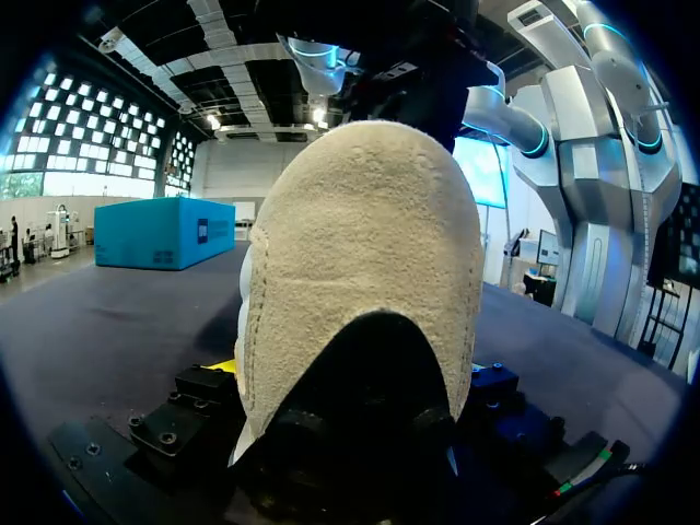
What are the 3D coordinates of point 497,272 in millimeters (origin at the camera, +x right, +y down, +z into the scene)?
(2216, 71, 2914)

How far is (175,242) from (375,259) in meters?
0.434

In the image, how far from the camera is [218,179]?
5733 millimetres

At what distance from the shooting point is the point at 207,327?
0.178 meters

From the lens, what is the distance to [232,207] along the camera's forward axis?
63.1 cm

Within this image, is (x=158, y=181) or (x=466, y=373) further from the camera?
(x=158, y=181)

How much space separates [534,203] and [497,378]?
330.2cm

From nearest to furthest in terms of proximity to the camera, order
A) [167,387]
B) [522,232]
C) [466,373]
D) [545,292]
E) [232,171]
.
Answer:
[466,373] < [167,387] < [545,292] < [522,232] < [232,171]

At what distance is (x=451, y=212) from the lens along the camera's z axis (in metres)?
0.052

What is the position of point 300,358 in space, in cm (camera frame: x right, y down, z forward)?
(-1.0, 2.0, 4.8)

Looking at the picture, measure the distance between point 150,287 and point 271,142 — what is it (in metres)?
7.072

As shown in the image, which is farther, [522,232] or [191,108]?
[191,108]

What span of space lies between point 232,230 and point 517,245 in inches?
121.81

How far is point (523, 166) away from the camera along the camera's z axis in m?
0.510

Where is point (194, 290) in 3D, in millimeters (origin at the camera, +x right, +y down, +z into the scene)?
(-211, 31, 268)

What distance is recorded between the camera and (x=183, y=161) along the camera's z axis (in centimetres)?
498.4

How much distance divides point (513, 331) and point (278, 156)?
7076mm

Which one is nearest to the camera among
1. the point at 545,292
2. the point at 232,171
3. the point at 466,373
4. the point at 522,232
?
the point at 466,373

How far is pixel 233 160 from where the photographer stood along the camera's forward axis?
573.2cm

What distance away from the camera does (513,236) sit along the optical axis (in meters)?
2.533

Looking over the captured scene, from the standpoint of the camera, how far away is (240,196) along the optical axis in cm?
599.1

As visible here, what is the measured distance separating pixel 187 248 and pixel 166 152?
6673 millimetres

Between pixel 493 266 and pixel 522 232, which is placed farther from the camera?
pixel 493 266
